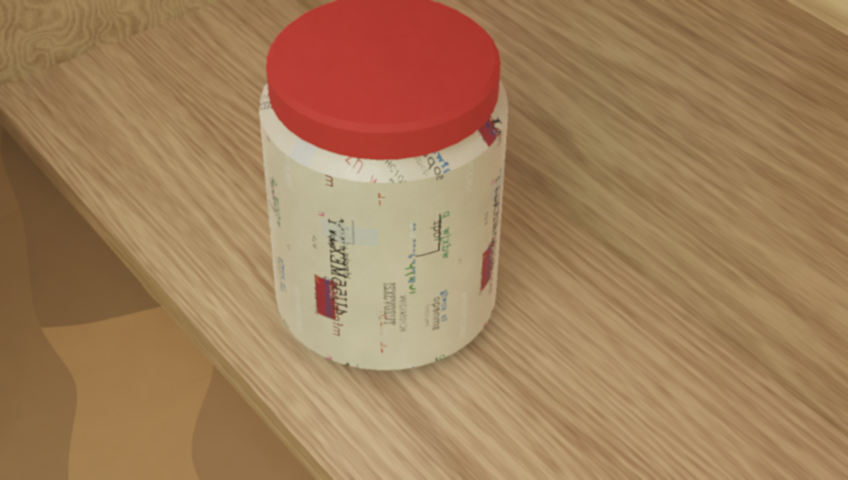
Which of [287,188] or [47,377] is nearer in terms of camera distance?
[287,188]

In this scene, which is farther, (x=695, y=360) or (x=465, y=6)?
(x=465, y=6)

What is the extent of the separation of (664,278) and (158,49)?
28.0 cm

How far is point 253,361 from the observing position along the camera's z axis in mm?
518

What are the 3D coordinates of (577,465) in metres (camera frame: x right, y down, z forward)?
(0.055, 0.080, 0.483)

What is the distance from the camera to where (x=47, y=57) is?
0.65m

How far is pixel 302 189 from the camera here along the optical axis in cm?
45.9

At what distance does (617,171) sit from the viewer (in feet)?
1.76

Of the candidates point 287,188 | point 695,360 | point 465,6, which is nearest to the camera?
point 287,188

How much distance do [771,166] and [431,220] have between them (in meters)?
0.12

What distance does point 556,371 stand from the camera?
0.52 m

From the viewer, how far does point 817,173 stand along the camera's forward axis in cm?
45.0

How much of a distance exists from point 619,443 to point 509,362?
0.05 metres

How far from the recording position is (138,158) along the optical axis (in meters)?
0.61

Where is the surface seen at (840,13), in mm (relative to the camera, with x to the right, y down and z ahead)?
(63, -34, 207)

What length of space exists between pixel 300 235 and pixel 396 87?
0.213 ft

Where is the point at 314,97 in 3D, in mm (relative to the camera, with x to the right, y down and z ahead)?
(-36, -47, 446)

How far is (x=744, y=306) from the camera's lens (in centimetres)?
51.0

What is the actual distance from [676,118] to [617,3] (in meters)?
0.05

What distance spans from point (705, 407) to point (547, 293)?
0.08m

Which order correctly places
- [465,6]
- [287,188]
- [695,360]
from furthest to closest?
[465,6] > [695,360] > [287,188]

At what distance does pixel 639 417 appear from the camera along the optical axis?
0.50 m

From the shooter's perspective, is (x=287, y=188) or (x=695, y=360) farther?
(x=695, y=360)
